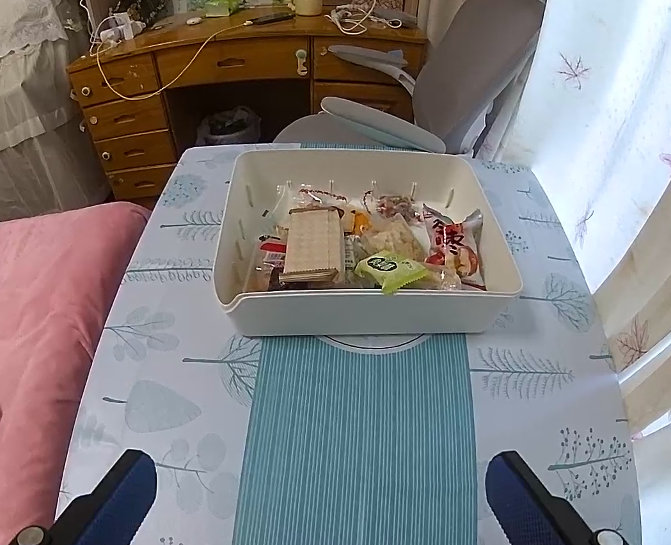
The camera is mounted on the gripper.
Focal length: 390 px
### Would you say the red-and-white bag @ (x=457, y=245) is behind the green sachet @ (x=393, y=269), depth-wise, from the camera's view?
yes

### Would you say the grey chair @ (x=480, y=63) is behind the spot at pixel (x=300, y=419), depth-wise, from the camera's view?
yes

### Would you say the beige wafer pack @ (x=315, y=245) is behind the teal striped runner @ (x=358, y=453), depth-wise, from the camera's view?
yes

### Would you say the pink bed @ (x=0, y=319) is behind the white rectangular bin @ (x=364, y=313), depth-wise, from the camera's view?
yes

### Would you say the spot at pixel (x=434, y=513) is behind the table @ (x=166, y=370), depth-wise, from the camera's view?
no

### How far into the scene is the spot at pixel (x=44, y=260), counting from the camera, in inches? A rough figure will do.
26 in

